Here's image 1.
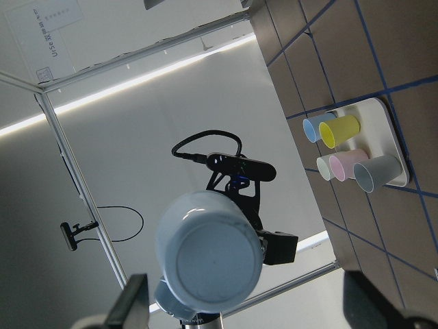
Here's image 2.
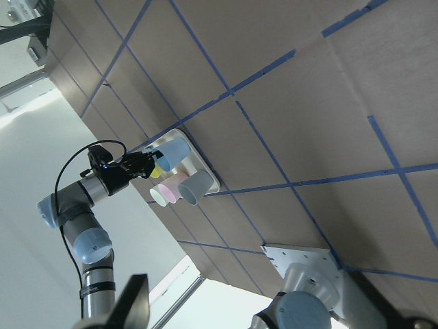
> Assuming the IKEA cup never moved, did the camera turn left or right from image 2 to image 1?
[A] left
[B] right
A
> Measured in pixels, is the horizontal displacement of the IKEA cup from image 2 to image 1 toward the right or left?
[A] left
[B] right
B
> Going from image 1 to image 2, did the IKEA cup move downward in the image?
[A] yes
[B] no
A
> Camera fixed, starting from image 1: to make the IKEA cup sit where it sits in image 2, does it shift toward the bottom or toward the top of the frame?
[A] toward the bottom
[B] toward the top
A
